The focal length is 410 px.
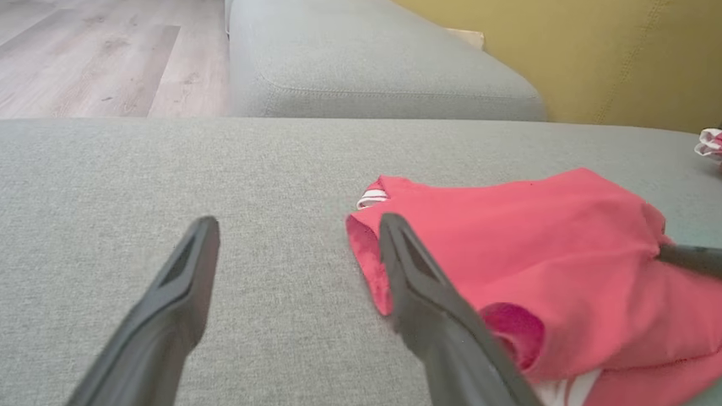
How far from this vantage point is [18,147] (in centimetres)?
32.2

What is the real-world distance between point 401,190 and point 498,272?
3.54 inches

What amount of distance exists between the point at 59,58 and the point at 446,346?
6.478ft

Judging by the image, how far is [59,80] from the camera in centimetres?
130.7

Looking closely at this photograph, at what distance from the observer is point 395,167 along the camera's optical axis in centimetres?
37.2

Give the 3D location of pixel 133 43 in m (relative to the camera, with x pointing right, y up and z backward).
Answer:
(-1.060, 0.751, -1.760)

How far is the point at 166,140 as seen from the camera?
363 millimetres

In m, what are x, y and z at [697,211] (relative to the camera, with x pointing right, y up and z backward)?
(0.294, -0.007, -0.399)

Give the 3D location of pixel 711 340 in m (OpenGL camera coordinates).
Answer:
(0.194, -0.076, -0.253)

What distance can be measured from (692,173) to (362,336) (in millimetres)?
441

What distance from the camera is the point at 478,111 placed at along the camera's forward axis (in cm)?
75.1

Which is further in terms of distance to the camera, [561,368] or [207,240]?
[561,368]

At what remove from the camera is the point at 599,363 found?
0.196m

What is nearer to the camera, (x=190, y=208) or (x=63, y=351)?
(x=63, y=351)

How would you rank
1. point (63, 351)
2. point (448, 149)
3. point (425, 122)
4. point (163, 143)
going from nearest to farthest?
point (63, 351) < point (163, 143) < point (448, 149) < point (425, 122)

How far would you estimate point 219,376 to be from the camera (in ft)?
0.627

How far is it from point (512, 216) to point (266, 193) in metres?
0.170

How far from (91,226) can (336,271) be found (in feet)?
0.541

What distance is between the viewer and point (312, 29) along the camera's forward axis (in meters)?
0.846

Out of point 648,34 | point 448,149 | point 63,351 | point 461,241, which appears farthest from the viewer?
point 648,34

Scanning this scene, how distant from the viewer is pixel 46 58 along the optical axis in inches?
57.48

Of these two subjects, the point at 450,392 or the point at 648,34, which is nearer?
the point at 450,392

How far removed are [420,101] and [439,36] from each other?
0.339m
